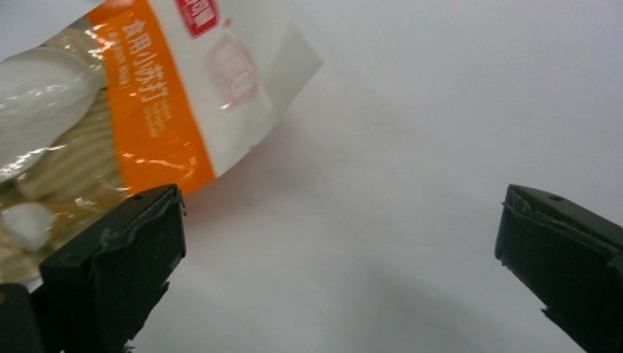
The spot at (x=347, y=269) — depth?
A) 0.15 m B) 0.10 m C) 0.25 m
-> A
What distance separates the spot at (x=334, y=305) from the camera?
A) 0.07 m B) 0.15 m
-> B
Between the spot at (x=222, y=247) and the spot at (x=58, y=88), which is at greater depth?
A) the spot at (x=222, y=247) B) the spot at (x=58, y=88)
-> B
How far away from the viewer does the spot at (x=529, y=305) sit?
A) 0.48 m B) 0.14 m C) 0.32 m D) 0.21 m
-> B
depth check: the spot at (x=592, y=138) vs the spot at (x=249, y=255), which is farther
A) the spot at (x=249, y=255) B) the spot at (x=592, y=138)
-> B
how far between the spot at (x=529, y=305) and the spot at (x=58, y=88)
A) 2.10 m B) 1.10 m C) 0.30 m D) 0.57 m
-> C
